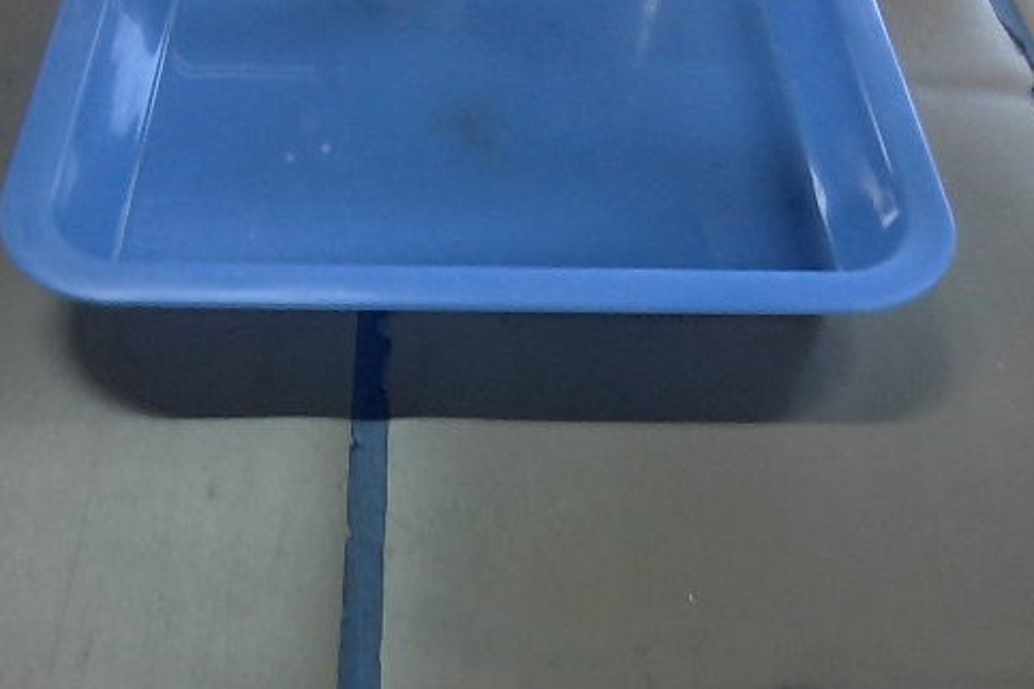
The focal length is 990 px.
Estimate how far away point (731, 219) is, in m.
0.318
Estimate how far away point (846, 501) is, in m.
0.266
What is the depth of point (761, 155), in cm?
33.4
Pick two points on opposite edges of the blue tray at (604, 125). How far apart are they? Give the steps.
Physical span ~ 26.1 cm
Edge pixels: (26, 126), (919, 126)
Apparent span = 919 - 26 = 893 px
